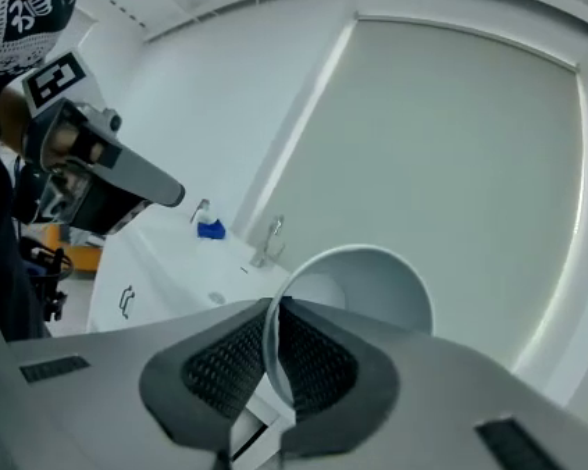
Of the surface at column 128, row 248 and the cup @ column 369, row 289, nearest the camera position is the cup @ column 369, row 289.
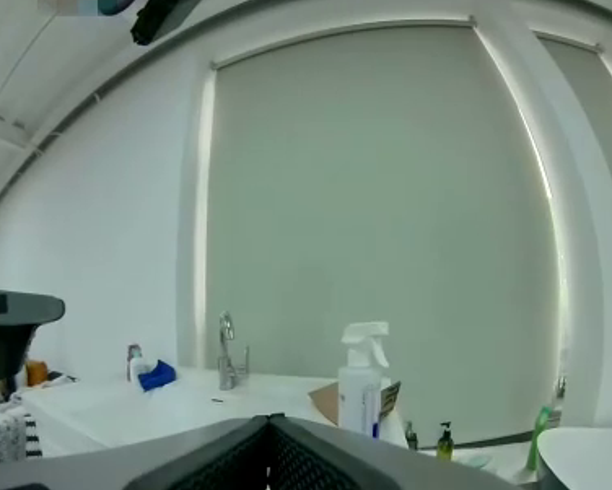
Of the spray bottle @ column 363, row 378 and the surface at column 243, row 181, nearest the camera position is the spray bottle @ column 363, row 378.
